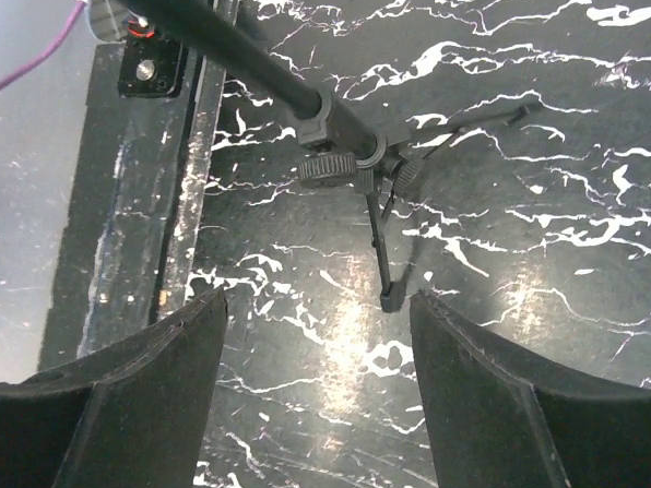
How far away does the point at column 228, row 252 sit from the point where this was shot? 354 mm.
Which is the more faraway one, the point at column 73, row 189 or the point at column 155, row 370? The point at column 73, row 189.
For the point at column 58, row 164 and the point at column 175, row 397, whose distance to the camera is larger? The point at column 58, row 164.
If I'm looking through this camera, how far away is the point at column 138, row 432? 79 mm.
